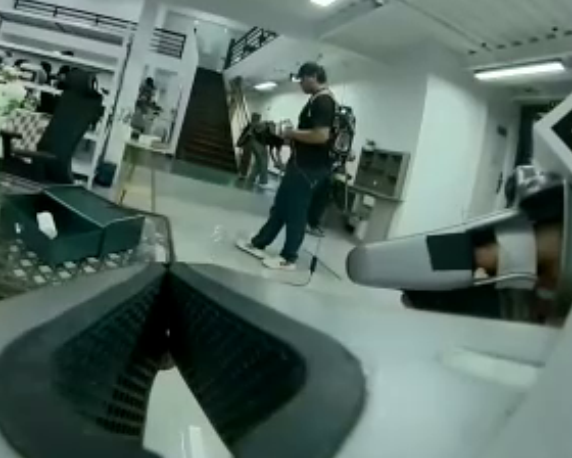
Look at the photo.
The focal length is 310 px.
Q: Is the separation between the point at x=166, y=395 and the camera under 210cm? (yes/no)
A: yes
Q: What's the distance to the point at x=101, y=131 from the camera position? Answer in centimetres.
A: 283.2cm
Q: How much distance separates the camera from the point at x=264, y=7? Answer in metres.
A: 3.531m
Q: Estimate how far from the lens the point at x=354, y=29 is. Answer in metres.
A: 3.899m
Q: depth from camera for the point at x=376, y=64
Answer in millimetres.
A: 4687mm
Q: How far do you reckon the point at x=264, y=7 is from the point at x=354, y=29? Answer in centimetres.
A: 133.2cm
